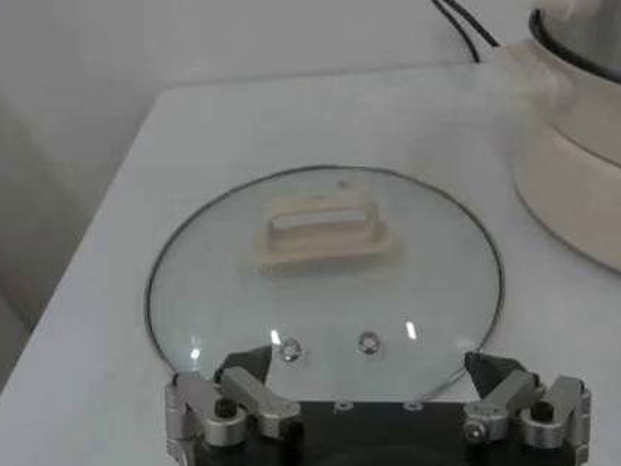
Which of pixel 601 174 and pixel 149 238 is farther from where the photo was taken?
pixel 149 238

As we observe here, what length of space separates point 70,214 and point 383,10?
53.5cm

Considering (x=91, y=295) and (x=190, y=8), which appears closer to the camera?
(x=91, y=295)

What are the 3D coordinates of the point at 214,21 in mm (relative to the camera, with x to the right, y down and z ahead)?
(-119, -262, 615)

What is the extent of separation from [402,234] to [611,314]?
0.165 m

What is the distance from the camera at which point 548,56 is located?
1.065 ft

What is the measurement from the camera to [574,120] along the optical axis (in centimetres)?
32.4

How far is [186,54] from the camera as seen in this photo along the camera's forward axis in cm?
63.8

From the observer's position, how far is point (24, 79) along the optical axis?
635mm

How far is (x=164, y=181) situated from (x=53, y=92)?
0.267m

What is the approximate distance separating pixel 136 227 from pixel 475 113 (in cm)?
39.4

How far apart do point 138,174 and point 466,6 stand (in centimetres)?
45.8

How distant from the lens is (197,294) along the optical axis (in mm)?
367

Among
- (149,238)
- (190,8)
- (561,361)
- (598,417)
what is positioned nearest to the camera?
(598,417)

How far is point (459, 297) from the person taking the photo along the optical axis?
0.340 meters

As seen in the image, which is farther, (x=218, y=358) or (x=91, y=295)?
(x=91, y=295)

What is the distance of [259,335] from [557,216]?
0.247m

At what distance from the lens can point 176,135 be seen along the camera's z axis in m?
0.577

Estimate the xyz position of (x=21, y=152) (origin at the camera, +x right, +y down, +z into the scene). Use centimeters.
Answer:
(-39.5, -10.9, 68.8)

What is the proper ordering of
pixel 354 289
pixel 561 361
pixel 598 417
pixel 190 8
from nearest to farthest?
pixel 598 417, pixel 561 361, pixel 354 289, pixel 190 8

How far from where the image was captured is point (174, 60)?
64.0 cm

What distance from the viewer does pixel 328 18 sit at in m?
0.619

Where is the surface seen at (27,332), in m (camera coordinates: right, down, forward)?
(-0.449, 0.158, 0.788)
